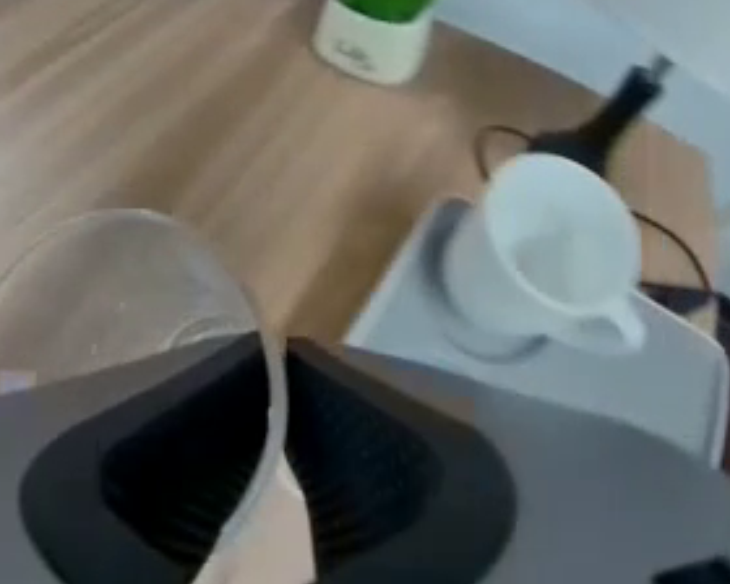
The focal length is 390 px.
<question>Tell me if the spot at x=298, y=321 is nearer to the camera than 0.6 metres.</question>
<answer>yes</answer>
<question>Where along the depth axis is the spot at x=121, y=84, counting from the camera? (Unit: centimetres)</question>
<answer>32.0 centimetres</answer>
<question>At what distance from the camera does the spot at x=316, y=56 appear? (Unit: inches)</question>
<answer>14.7 inches</answer>
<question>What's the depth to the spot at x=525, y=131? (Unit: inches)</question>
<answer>15.1 inches</answer>
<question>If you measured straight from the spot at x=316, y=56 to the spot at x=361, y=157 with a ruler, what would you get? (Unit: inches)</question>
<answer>5.8 inches</answer>
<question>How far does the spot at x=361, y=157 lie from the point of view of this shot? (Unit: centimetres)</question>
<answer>34.0 centimetres</answer>
